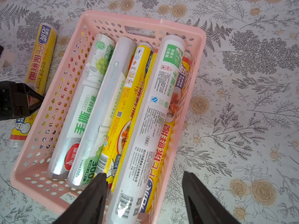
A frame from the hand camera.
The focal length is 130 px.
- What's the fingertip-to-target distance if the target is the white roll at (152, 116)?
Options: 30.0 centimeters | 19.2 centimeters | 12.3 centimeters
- 12.3 centimeters
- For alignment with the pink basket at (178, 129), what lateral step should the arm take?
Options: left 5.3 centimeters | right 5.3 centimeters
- right 5.3 centimeters
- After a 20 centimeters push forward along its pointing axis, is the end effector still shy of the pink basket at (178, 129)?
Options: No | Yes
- No
